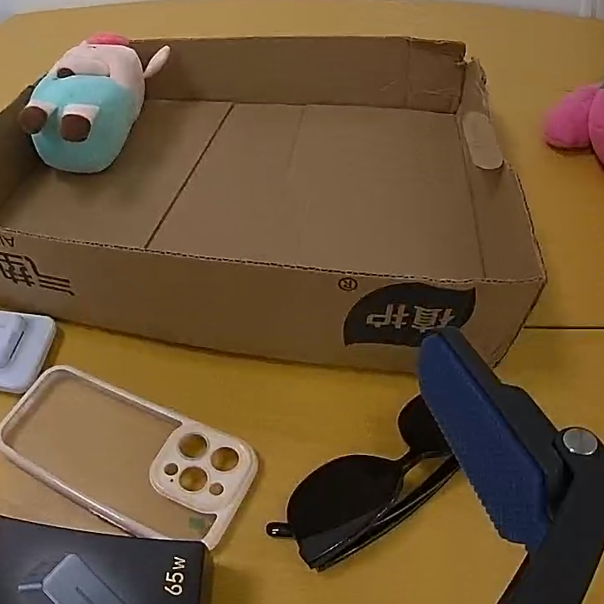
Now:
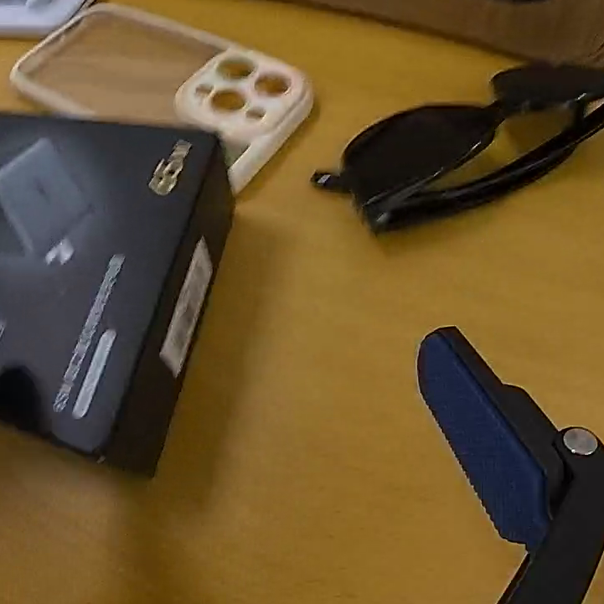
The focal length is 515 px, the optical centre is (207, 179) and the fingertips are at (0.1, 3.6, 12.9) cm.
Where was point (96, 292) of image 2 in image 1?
out of view
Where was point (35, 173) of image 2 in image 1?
[75, 584]
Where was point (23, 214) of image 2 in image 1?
out of view
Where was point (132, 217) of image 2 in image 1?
out of view
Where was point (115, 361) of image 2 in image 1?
out of view
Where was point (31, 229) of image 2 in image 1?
out of view
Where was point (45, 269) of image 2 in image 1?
out of view
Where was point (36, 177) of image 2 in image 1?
[77, 586]
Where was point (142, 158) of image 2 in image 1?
[151, 567]
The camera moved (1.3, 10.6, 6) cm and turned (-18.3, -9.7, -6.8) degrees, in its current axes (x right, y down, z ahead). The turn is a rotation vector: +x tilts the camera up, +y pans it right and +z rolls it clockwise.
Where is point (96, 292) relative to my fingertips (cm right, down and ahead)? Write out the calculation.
Match in image 1: out of view, so can't triangulate
Estimated depth ≈ 12.6 cm
Right of the camera ≈ -2.8 cm
Down from the camera ≈ 2.9 cm
From the fingertips = (right, down, depth) - fingertips = (-2.8, 2.9, 12.6) - (0.1, 3.6, 12.9) = (-2.9, -0.7, -0.3) cm
Would the fingertips close on that exact spot? maybe
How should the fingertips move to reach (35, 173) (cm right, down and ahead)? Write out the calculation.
Match in image 1: (75, 584)
Lens distortion: too large to triangulate
Estimated depth ≈ 15.2 cm
Right of the camera ≈ -5.3 cm
Down from the camera ≈ -0.2 cm
From the fingertips = (right, down, depth) - fingertips = (-5.3, -0.2, 15.2) - (0.1, 3.6, 12.9) = (-5.4, -3.8, 2.3) cm
Would the fingertips close on that exact spot? no
